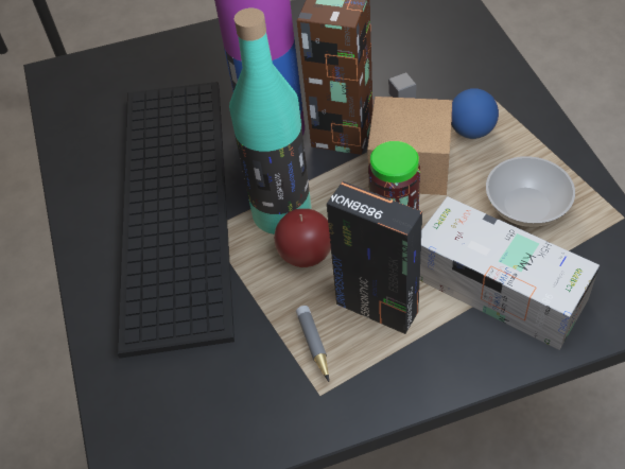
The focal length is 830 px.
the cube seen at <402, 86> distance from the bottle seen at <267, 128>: 32 cm
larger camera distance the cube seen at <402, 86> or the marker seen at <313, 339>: the cube
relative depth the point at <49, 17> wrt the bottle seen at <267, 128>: 111 cm
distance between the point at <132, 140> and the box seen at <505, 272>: 55 cm
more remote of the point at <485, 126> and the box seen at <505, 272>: the point at <485, 126>
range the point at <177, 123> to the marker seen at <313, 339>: 40 cm
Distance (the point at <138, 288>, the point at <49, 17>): 124 cm
